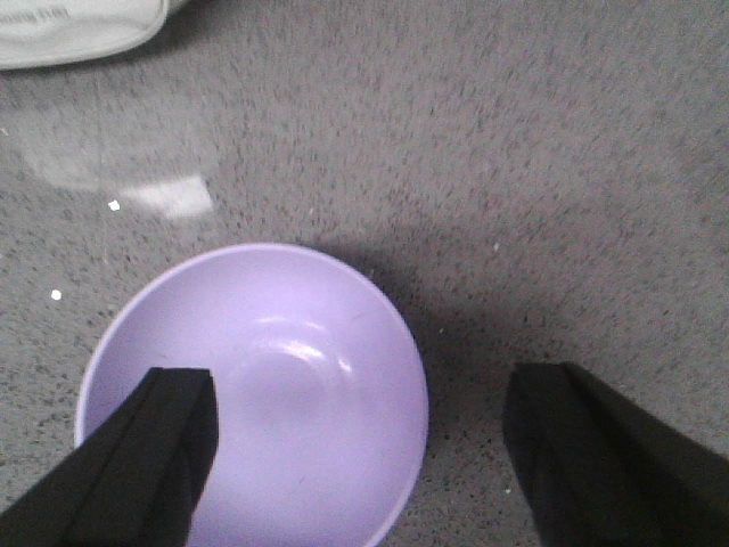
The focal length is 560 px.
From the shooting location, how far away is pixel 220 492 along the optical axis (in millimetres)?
244

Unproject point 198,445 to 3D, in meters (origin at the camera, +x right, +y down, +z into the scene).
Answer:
(-0.030, 0.033, 0.101)

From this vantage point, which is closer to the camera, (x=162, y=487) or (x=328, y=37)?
(x=162, y=487)

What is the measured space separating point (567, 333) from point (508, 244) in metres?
0.06

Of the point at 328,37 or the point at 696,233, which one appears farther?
the point at 328,37

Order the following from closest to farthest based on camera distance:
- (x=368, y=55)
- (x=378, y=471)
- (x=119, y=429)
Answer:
(x=119, y=429), (x=378, y=471), (x=368, y=55)

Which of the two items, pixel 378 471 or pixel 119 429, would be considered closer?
pixel 119 429

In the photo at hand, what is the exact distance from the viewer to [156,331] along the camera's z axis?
0.826 feet

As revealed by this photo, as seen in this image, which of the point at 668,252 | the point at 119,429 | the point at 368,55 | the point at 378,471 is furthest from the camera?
the point at 368,55

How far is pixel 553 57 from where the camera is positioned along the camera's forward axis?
377 mm

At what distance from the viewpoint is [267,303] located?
271 mm

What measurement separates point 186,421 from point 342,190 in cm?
24.8

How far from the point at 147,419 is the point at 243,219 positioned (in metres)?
0.24

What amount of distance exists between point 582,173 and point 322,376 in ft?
0.66

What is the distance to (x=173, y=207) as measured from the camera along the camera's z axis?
1.060 ft

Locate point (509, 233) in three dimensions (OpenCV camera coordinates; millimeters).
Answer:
(83, -13, 329)

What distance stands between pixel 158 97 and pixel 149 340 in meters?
0.17

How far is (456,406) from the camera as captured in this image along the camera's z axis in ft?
0.96

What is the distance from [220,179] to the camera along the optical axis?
1.086 feet

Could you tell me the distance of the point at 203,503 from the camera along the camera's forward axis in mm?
238

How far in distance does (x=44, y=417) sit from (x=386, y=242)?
0.639ft

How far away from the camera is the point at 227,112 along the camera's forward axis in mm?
348

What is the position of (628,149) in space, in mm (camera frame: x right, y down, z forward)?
(161, -65, 353)
